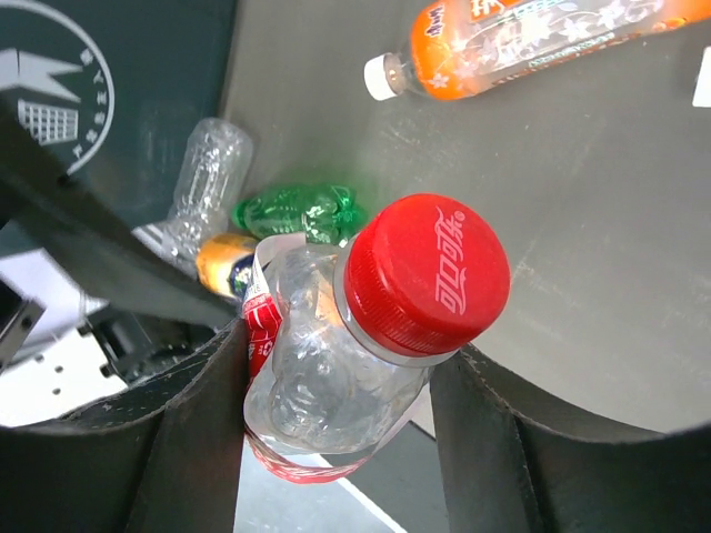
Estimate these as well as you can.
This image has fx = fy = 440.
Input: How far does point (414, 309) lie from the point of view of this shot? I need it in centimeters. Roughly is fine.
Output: 9 centimeters.
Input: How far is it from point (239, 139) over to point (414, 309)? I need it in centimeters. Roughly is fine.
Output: 39 centimeters.
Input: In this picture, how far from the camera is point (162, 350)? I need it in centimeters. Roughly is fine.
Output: 42 centimeters.
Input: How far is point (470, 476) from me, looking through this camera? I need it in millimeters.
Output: 93 millimeters.
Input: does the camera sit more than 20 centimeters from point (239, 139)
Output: Yes.
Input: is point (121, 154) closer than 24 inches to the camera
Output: Yes.
